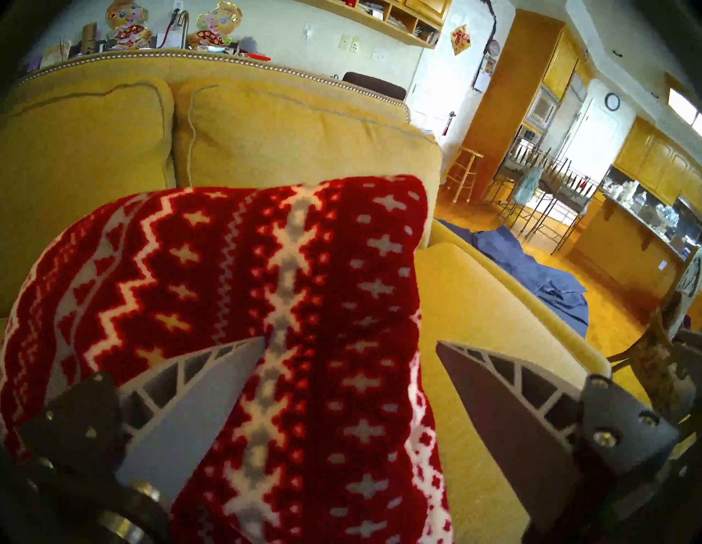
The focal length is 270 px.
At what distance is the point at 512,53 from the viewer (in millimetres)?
2475

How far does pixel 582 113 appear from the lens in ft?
10.733

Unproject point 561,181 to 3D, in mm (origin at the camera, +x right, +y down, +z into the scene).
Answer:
(2353, -993, 2646)

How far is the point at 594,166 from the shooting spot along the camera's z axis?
11.510 feet

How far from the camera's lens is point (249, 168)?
41.1 cm

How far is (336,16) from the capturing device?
162.2 cm

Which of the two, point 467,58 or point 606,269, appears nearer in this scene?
point 467,58

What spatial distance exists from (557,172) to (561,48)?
1.434 metres

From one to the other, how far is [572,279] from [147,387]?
10.803 feet

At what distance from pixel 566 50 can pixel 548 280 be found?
8.720 feet

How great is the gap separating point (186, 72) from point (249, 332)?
1.942 feet

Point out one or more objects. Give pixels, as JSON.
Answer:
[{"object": "blanket", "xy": [304, 285]}]

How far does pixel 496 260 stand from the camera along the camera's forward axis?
218.8cm

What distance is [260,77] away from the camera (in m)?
0.533

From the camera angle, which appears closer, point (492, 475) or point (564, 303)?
point (492, 475)

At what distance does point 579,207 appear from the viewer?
8.228 ft

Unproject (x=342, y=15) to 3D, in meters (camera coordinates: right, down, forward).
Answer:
(-0.052, -1.827, 1.616)

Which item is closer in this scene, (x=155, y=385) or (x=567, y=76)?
(x=155, y=385)
